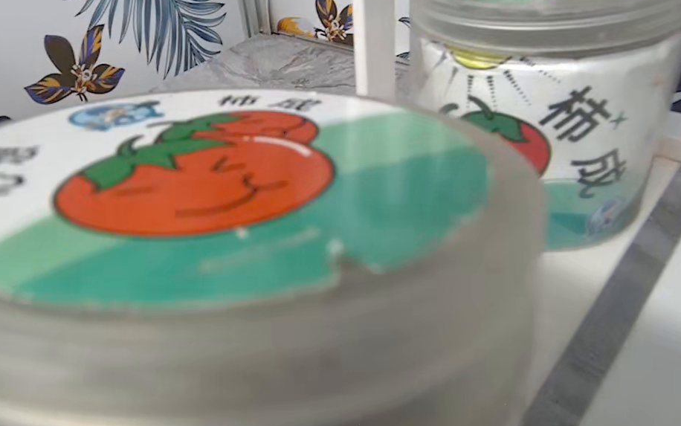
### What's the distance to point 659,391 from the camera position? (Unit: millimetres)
about 168 millimetres

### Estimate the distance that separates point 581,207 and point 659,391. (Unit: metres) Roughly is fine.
about 0.05 metres

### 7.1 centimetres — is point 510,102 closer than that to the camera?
nope

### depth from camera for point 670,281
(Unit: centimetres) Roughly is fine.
about 20 centimetres

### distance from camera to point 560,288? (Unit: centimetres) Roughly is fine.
about 19 centimetres

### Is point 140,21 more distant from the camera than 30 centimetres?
yep

